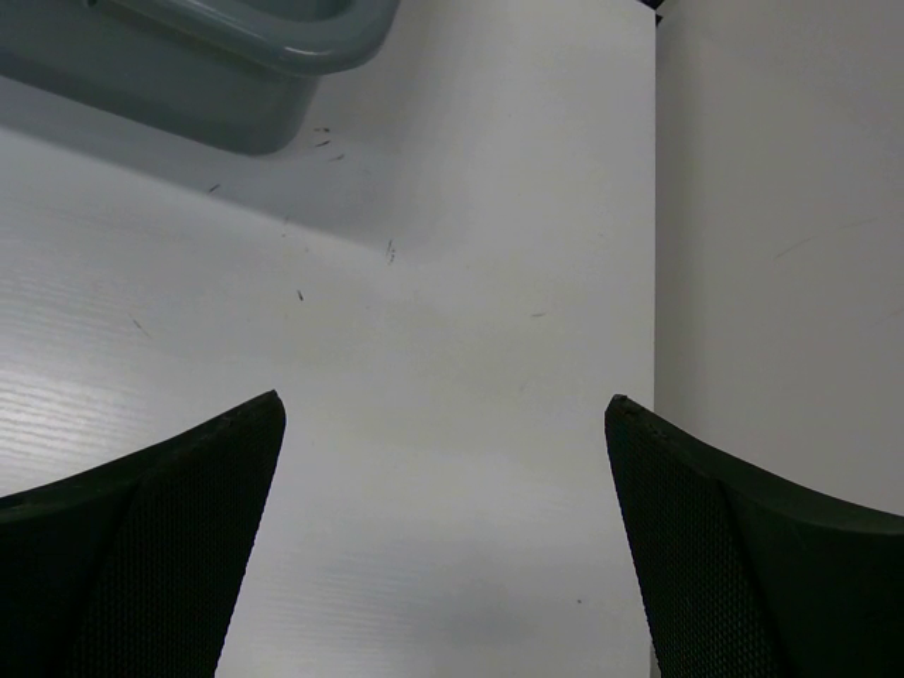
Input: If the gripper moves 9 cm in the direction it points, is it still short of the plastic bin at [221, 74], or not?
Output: Yes
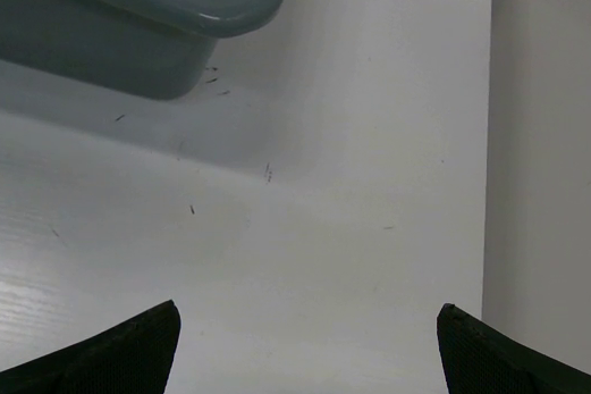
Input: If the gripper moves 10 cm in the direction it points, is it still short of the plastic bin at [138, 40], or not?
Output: Yes
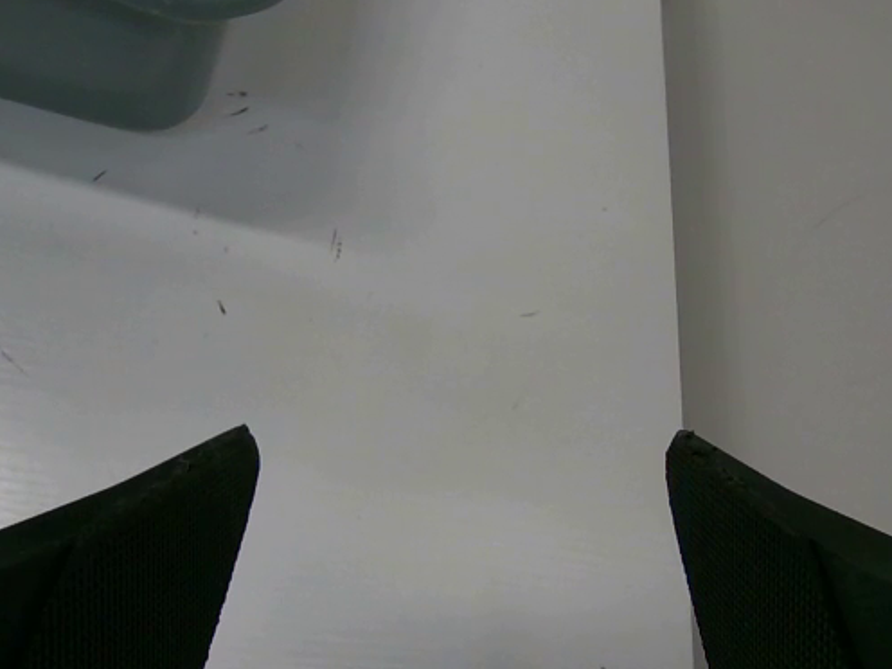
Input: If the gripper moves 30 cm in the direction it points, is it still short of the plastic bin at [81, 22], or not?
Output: No
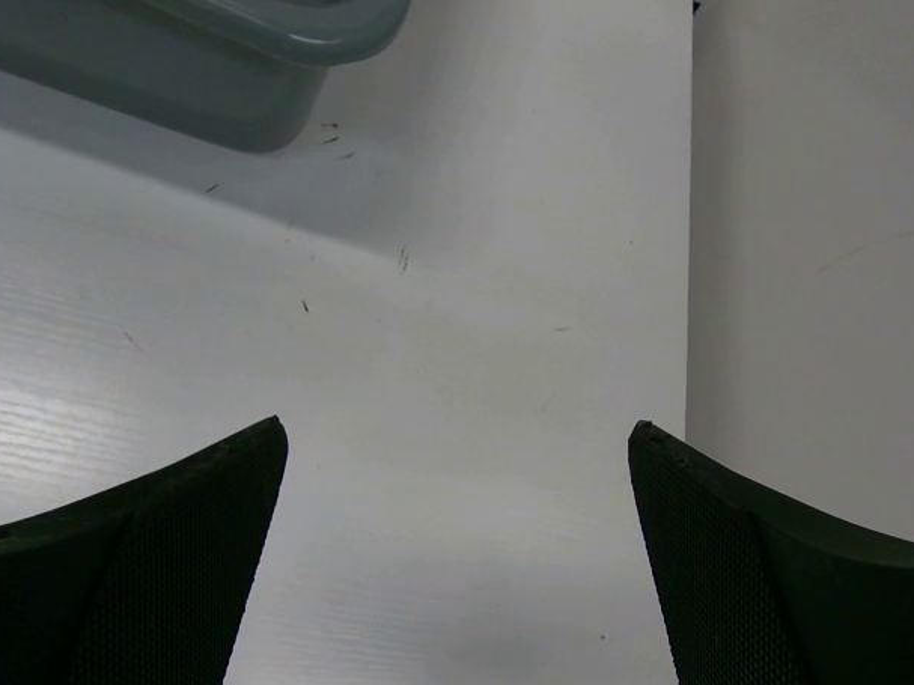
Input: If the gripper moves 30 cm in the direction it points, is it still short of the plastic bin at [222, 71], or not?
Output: No
